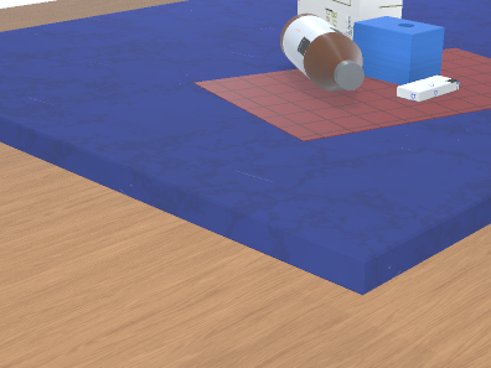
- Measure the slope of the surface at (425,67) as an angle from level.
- 90 deg
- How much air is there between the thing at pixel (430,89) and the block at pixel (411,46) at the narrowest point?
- 1.5 centimeters
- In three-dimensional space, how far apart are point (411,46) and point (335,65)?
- 11.0 centimeters
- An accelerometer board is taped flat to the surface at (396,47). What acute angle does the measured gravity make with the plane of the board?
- 0 deg
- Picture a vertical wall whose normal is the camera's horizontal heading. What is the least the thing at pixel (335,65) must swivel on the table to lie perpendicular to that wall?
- 12 deg
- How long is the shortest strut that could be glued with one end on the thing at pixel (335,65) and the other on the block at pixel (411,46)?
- 1.4 centimeters
